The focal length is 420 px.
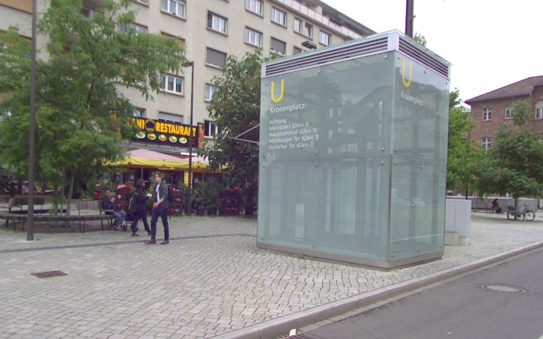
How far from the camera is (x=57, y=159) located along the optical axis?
11356mm

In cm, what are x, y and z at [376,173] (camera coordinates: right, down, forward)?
(199, 9, 837)

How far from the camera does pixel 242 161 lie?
19344 mm

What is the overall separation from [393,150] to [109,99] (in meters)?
8.14

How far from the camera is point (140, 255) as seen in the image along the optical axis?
8843 mm

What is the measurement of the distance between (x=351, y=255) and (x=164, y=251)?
4136 millimetres

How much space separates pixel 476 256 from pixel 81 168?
11.0 meters

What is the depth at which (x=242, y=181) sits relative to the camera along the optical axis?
779 inches

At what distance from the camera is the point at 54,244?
9485 millimetres

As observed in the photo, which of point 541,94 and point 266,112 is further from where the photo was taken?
point 541,94

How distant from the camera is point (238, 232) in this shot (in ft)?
45.8

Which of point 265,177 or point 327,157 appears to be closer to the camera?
point 327,157

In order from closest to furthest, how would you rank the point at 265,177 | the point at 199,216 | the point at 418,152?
the point at 418,152 < the point at 265,177 < the point at 199,216

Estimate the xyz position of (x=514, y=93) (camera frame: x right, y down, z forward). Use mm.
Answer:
(32178, -9644, 61159)

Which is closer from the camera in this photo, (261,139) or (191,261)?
(191,261)

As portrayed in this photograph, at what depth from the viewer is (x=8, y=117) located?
32.8ft

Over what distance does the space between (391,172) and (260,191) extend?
3.39m

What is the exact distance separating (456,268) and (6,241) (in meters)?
10.1

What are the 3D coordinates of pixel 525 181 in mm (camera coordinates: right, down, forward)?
(16391, 822, 29469)

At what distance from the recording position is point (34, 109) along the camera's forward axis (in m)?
10.9

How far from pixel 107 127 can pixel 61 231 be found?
149 inches

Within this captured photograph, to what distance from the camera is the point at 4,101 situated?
10271mm

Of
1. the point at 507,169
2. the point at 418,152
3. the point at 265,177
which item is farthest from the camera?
the point at 507,169
